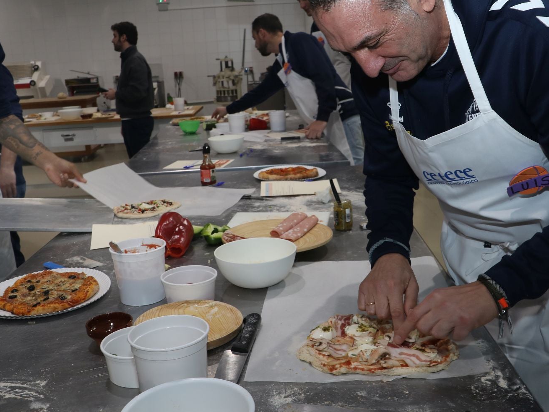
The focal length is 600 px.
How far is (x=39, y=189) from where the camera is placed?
7.02m

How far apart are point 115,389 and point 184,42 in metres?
8.63

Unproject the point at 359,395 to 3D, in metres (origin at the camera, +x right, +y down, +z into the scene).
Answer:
(0.15, 0.33, 1.07)

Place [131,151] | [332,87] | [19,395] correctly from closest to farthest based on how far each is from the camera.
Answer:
[19,395] < [332,87] < [131,151]

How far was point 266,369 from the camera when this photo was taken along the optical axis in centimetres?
116

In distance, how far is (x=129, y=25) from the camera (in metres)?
6.02

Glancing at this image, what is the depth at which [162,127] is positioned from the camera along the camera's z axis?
5.21m

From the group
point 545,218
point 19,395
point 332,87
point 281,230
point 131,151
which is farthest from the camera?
point 131,151

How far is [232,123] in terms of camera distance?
4251mm

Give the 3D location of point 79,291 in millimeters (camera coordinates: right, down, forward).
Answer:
(-495, 216, 1497)

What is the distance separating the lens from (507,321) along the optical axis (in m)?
1.52

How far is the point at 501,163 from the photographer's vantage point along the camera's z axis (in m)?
1.31

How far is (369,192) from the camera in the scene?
1.62 m

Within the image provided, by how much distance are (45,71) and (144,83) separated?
4.07 meters

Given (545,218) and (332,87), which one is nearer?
(545,218)

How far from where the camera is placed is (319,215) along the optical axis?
6.79 ft

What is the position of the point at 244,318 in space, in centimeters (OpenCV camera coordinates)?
(-7, 25, 134)

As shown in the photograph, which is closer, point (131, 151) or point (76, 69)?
point (131, 151)

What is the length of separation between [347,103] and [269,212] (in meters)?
2.61

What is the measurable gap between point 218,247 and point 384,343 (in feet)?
1.77

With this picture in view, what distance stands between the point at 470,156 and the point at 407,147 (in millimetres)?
161

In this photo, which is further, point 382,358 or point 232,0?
point 232,0

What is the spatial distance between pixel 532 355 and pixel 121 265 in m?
1.02
